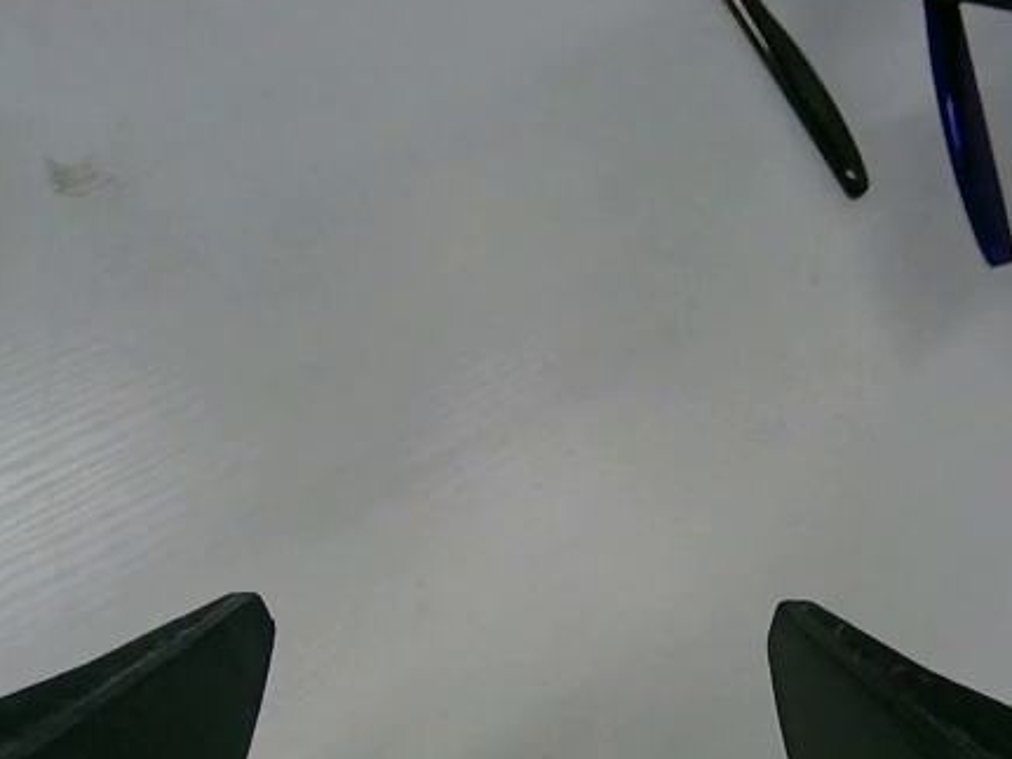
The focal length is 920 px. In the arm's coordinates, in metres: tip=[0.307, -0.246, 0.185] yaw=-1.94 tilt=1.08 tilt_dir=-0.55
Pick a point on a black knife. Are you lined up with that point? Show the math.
Black knife: pixel (799, 88)
Where the gripper would land, going straight down: (379, 643)
Offset right in the picture ~ 0.158 m
Offset up in the picture ~ 0.225 m
Picture right, in the arm's axes = (cos(yaw), sin(yaw)) = (cos(-1.94), sin(-1.94)) = (-0.361, -0.933)
Picture up, in the arm's axes = (-sin(yaw), cos(yaw)) = (0.933, -0.361)
Move = offset right * picture right + offset up * picture up = 0.158 * (-0.361, -0.933) + 0.225 * (0.933, -0.361) = (0.153, -0.229) m
New position = tip + move = (0.307, -0.246) + (0.153, -0.229) = (0.460, -0.475) m
Distance to move = sqrt(0.153**2 + (-0.229)**2) = 0.275 m
Lined up (within 0.02 m)? 0.275 >= 0.02, so no
